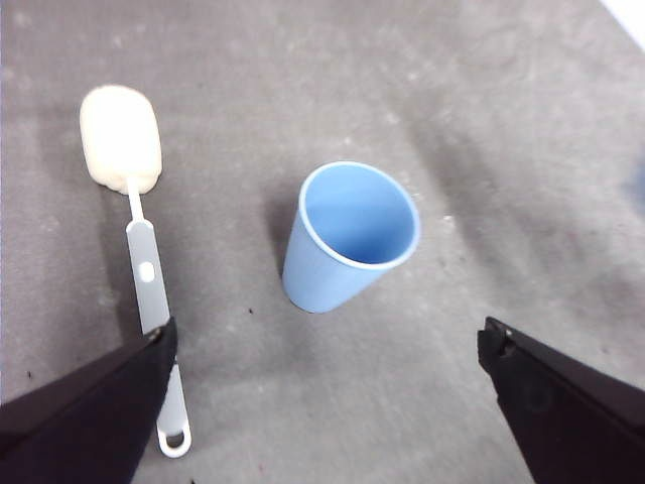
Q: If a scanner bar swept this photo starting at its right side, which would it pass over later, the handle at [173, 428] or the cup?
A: the handle
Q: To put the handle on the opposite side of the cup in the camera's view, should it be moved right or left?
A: right
